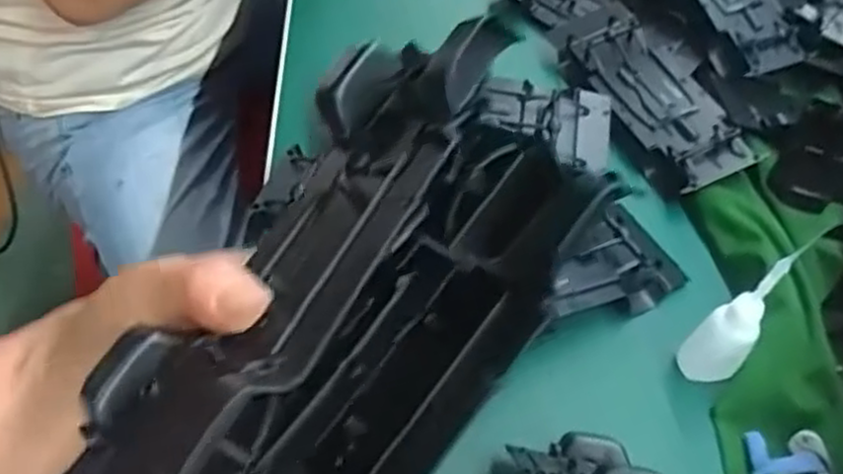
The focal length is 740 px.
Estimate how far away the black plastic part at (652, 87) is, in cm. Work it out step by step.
Opposite edges: (585, 14), (724, 178)
Real size: about 16.8 cm
Apparent size = sqrt((724 - 585)^2 + (178 - 14)^2) = 215 px
Depth = focal length * real size / apparent size = 740 * 16.8 / 215 = 57.8 cm
